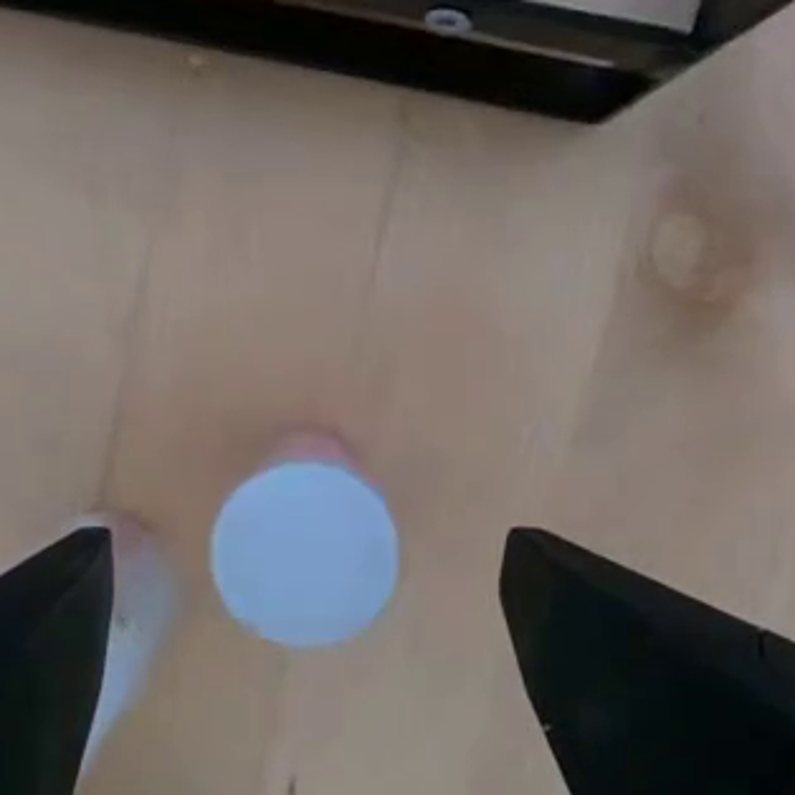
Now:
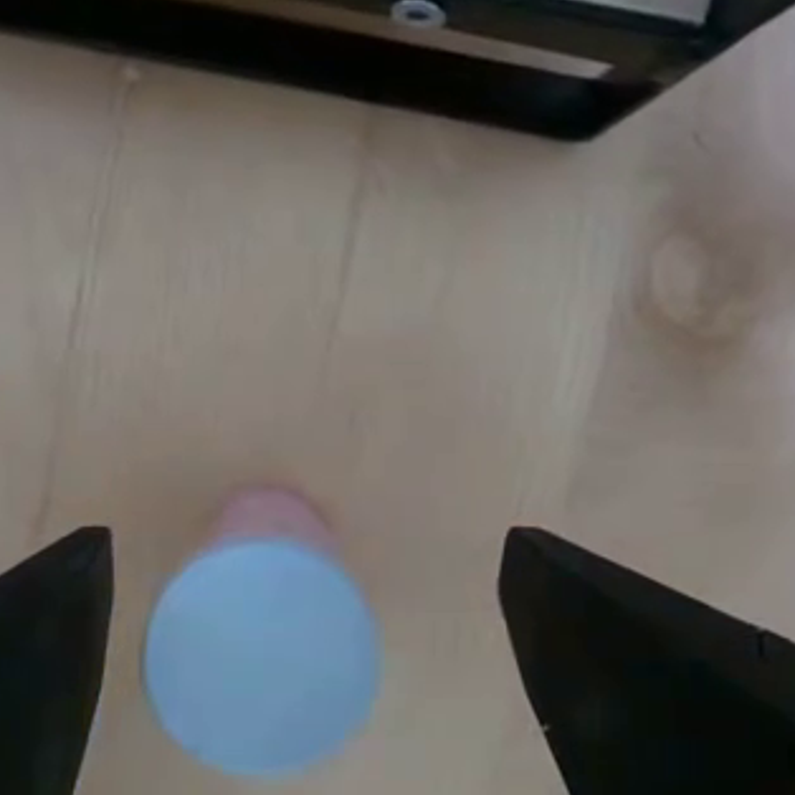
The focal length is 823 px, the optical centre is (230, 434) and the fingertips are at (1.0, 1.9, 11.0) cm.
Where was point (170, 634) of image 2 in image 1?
[231, 539]
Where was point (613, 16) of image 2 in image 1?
[613, 25]
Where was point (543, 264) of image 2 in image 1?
[557, 234]
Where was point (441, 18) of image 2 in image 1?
[467, 25]
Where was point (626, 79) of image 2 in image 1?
[631, 73]
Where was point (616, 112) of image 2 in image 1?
[623, 101]
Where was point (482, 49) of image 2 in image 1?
[506, 44]
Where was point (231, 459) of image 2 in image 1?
[277, 402]
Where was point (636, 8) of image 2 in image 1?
[634, 18]
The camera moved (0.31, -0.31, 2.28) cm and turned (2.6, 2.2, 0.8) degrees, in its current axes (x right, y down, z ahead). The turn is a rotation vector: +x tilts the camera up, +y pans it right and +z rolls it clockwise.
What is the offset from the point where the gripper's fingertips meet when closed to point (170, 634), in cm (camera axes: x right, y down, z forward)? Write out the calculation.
In image 1: (231, 539)
Lens distortion: small
Corrected for the turn = (231, 539) rotated by (-2.6, -2.2, -0.8) degrees = (201, 577)
Disparity in y = 577 − 634 = -57 px
Pixels from centre = 577 − 434 = 143 px
Depth = (focal length × move down − pixels from centre × move ahead) / disparity = (823 × (-0.31) − 143 × 2.28) / (-57) = (-255.13 − 326.04) / (-57) = -581.17 / (-57) = 10.2 cm
Right of the camera = (x − centre x) × depth / focal length = (170 − 230) × 10.2 / 823 = -0.7 cm
Down from the camera = (y − centre y) × depth / focal length = (634 − 434) × 10.2 / 823 = 2.5 cm
From the fingertips = (right, down, depth) − fingertips = (-0.7, 2.5, 10.2) − (1.0, 1.9, 11.0) = (-1.7, 0.6, -0.8) cm
Between the fingers? yes
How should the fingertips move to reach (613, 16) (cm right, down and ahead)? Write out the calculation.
In image 1: (613, 25)
Lens distortion: small
Corrected for the turn = (613, 25) rotated by (-2.6, -2.2, -0.8) degrees = (562, 72)
Disparity in y = 72 − 16 = 56 px
Pixels from centre = 72 − 434 = -362 px
Depth = (focal length × move down − pixels from centre × move ahead) / disparity = (823 × (-0.31) − (-362) × 2.28) / 56 = (-255.13 − (-825.36)) / 56 = 570.23 / 56 = 10.2 cm
Right of the camera = (x − centre x) × depth / focal length = (613 − 230) × 10.2 / 823 = 4.7 cm
Down from the camera = (y − centre y) × depth / focal length = (16 − 434) × 10.2 / 823 = -5.2 cm
From the fingertips = (right, down, depth) − fingertips = (4.7, -5.2, 10.2) − (1.0, 1.9, 11.0) = (3.7, -7.1, -0.8) cm
Between the fingers? no
